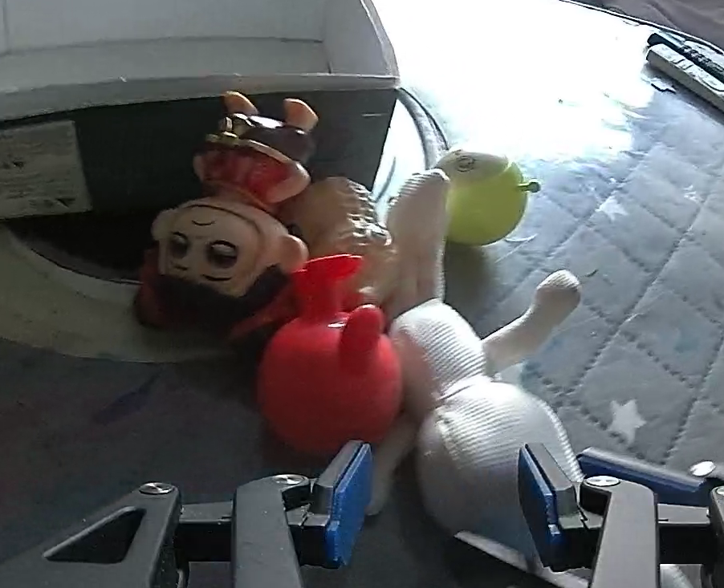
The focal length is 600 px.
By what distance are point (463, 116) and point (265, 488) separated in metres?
0.331

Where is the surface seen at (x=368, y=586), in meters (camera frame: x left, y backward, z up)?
(0.000, -0.197, -0.105)

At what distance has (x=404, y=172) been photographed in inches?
13.25

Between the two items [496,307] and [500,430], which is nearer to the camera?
[500,430]

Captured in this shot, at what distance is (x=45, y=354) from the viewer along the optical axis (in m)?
0.222

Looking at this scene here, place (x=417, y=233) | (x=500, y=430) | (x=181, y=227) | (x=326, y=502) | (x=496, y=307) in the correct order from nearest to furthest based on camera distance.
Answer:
(x=326, y=502) → (x=500, y=430) → (x=181, y=227) → (x=417, y=233) → (x=496, y=307)

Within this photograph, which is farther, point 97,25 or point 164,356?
point 97,25

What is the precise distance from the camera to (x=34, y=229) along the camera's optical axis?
267 millimetres

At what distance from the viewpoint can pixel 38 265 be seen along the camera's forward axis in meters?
0.253

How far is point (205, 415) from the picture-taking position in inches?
8.56

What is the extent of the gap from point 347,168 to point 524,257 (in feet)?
0.333

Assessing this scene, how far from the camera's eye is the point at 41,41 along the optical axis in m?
0.357

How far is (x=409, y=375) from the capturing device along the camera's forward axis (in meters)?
0.211

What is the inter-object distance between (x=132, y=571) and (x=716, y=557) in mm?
84

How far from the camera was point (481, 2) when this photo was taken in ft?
1.784

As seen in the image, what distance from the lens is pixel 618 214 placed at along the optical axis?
33.9 cm

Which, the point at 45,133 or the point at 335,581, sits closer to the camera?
the point at 335,581

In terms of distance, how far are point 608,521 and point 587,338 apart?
0.199m

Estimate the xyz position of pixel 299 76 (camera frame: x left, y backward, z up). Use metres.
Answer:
(0.029, -0.251, 0.095)

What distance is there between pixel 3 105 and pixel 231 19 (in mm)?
225

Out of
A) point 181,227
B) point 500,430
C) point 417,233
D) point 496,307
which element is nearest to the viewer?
point 500,430

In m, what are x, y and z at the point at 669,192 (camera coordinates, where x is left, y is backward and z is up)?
(-0.210, -0.368, 0.072)

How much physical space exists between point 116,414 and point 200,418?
3.3cm
